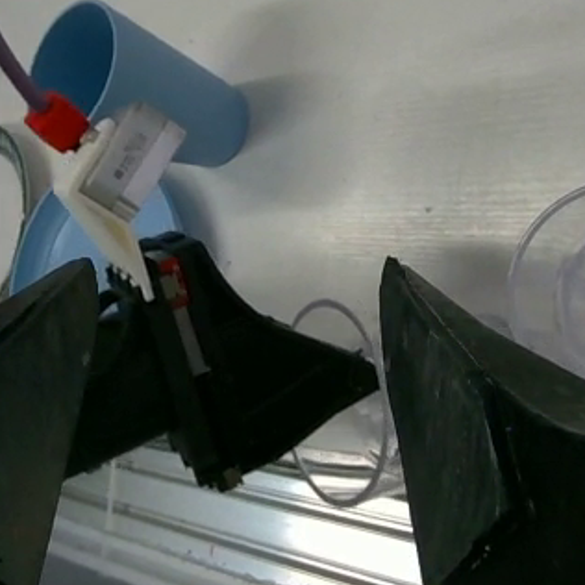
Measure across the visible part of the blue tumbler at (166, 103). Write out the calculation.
True size ~ 14.2 cm
Opposite edges: (49, 31), (239, 147)
Apparent size = sqrt((239 - 49)**2 + (147 - 31)**2) = 223 px
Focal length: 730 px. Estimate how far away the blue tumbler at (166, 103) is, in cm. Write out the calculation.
Distance from the camera = focal length * true size / apparent size = 730 * 14.2 / 223 = 46.5 cm
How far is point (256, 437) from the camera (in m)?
0.306
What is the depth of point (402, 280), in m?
0.131
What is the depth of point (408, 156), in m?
0.418
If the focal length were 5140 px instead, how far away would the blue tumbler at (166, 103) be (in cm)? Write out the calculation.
Distance from the camera = focal length * true size / apparent size = 5140 * 14.2 / 223 = 327.3 cm
